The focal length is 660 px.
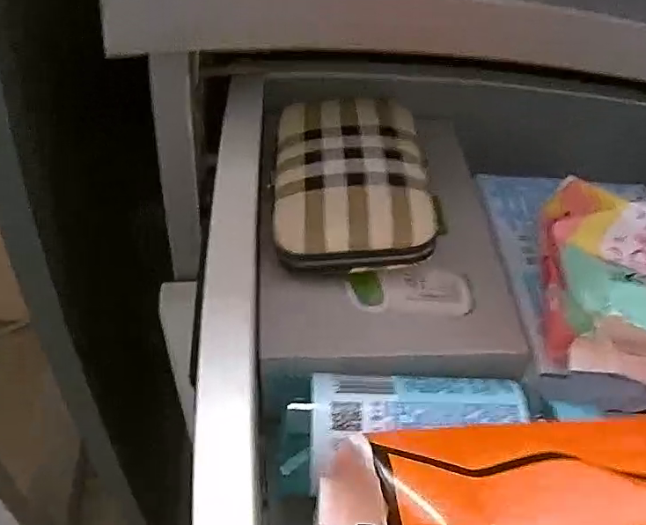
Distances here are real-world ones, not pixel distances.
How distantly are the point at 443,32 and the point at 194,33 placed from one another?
87 mm

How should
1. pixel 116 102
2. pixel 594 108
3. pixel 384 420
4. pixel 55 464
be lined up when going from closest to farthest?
pixel 384 420
pixel 594 108
pixel 116 102
pixel 55 464

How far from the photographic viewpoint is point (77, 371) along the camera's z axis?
353 mm

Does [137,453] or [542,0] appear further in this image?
[137,453]

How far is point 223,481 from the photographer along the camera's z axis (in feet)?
0.551

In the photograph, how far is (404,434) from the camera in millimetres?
165

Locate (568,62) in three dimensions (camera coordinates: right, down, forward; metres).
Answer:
(0.091, -0.080, 0.235)

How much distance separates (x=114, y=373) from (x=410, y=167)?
0.819ft

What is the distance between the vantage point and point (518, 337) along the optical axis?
237 mm

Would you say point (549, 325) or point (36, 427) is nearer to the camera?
point (549, 325)

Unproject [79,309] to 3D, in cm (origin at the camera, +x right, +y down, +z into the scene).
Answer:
(-13.4, 2.1, 34.5)

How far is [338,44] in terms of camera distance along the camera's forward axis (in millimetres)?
229

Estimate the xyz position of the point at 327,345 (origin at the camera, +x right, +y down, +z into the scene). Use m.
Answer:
(0.002, 0.029, 0.232)

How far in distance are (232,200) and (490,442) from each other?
13.6cm

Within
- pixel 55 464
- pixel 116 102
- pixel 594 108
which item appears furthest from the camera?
pixel 55 464

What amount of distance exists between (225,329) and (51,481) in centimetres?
61.0

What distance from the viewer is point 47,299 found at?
315 millimetres

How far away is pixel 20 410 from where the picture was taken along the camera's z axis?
30.29 inches

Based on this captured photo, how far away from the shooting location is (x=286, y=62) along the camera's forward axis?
1.080 feet

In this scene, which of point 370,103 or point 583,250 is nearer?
point 583,250

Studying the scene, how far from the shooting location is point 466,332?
23.9 cm

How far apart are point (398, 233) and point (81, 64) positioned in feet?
0.657
